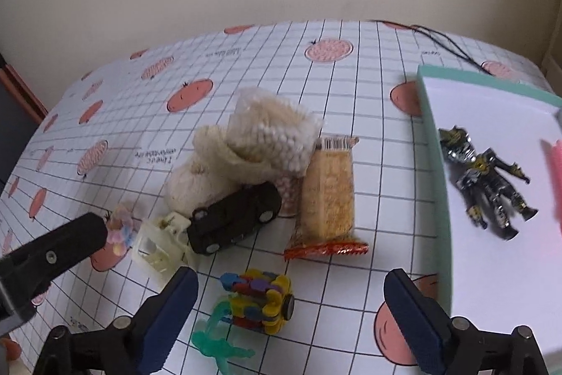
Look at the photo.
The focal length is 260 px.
Operator: What is the camera-relative position of the snack pack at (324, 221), in metres, with the axes x forward, y right, z up?
Robot: [0.164, 0.023, -0.015]
Operator: What translation vector, in metres, points from the camera to the black toy car? Axes: x forward, y right, z up.
Robot: [0.174, -0.048, -0.019]
